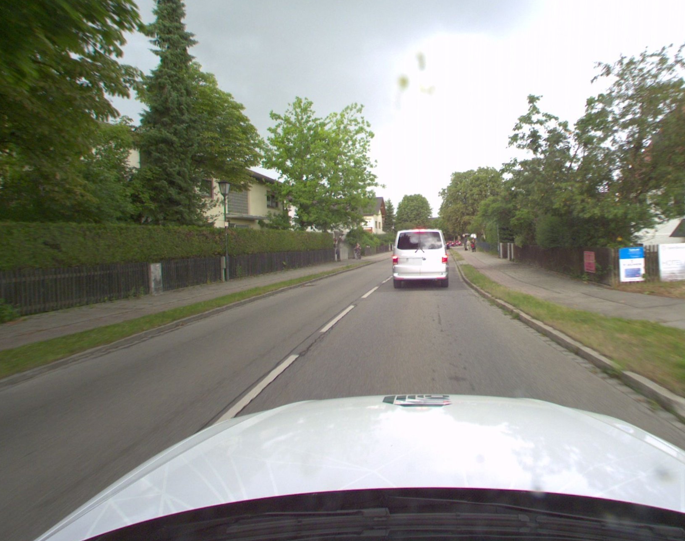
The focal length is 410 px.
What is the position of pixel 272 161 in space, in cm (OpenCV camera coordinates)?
(-515, -830, 3209)

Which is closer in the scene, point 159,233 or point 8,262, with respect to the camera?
point 8,262

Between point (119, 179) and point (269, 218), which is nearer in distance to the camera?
point (119, 179)

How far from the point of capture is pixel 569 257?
507 inches

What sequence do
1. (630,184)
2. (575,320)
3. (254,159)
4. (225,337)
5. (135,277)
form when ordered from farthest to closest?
(254,159) → (135,277) → (630,184) → (225,337) → (575,320)

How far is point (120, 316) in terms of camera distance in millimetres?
10557

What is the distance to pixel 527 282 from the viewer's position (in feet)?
39.1

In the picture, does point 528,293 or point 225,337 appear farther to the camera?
point 528,293

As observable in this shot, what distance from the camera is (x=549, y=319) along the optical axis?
6472 millimetres

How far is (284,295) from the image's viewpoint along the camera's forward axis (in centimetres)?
1368

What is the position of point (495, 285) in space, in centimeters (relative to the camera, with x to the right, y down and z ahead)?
(445, 44, 1129)

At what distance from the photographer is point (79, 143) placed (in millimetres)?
10349

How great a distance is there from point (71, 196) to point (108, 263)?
202 centimetres

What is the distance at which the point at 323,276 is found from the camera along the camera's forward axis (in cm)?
1980

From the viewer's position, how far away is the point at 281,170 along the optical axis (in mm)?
32470

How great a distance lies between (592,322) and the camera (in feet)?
19.9

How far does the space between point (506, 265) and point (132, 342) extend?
693 inches

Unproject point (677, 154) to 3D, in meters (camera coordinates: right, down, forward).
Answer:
(9.22, -3.12, 9.65)

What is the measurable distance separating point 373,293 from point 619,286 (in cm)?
676

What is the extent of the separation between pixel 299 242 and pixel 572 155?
17.6 metres

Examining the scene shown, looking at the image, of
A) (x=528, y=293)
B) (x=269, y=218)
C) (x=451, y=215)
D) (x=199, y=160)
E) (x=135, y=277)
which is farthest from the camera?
(x=451, y=215)

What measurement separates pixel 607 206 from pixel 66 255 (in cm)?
1362

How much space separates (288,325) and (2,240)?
21.7ft
